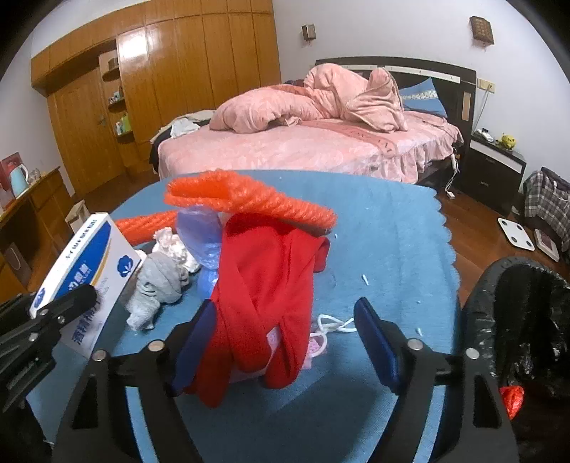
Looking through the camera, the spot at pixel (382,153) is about 687 mm away.
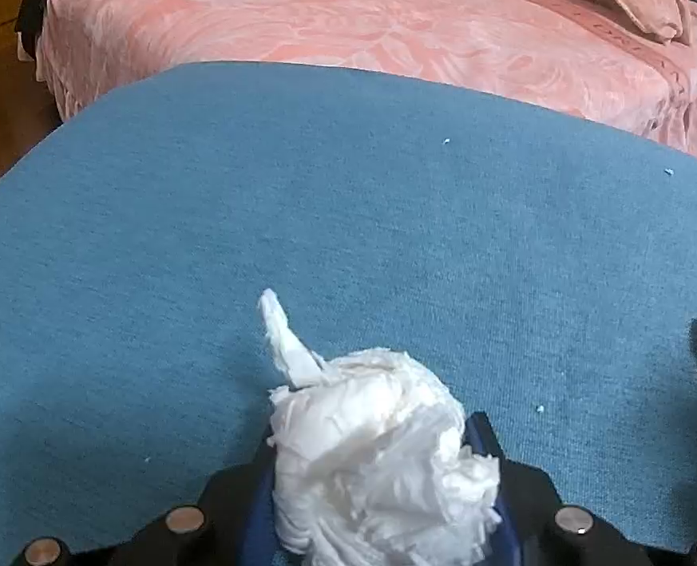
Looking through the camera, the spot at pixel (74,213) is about 186 mm away.
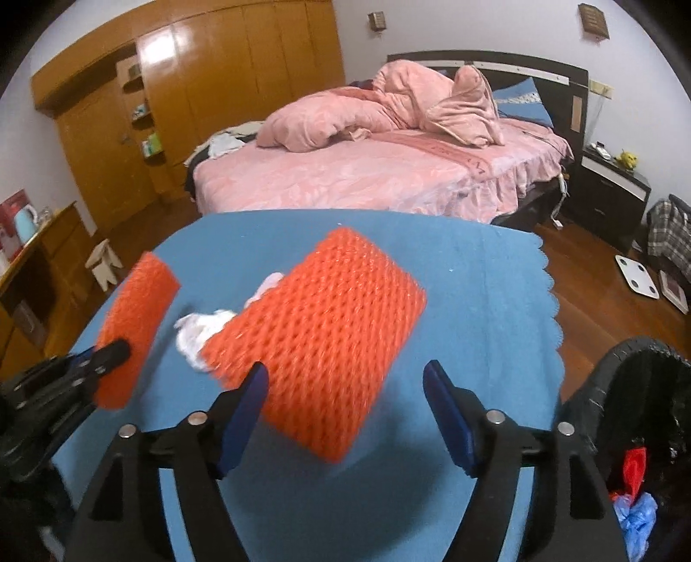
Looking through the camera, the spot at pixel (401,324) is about 186 mm away.
